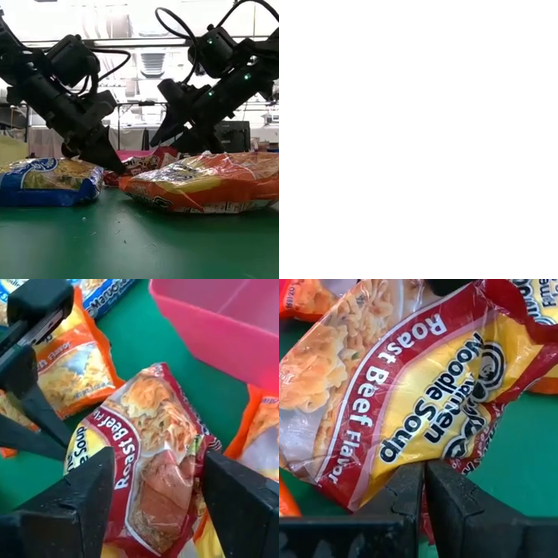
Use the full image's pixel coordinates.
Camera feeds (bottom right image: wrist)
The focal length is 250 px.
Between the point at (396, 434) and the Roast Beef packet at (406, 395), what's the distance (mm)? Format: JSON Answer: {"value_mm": 16}
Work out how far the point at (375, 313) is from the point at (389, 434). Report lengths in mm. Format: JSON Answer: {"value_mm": 52}
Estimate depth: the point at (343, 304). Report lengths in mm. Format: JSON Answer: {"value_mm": 104}
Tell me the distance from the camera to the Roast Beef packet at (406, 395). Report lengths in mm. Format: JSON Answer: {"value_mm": 99}
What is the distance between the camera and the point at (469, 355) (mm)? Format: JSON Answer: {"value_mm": 108}
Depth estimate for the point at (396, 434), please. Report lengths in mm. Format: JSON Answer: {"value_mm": 95}
